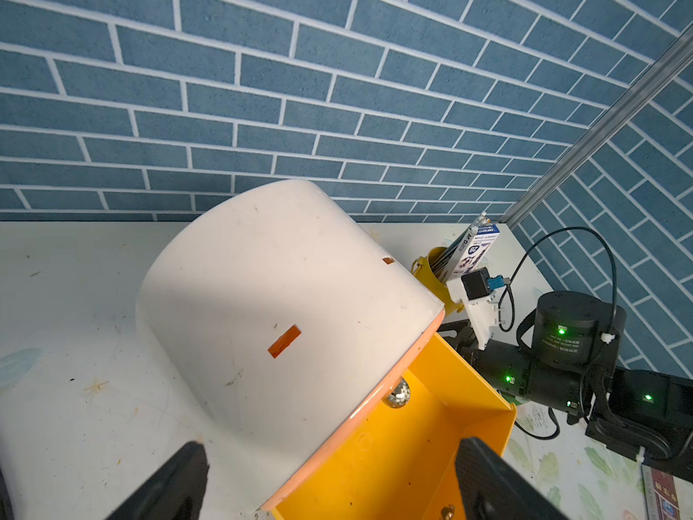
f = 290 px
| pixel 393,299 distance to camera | 212 mm |
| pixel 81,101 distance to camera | 334 mm |
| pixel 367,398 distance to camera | 170 mm |
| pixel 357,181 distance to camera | 579 mm |
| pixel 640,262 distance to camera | 656 mm |
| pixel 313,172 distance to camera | 526 mm |
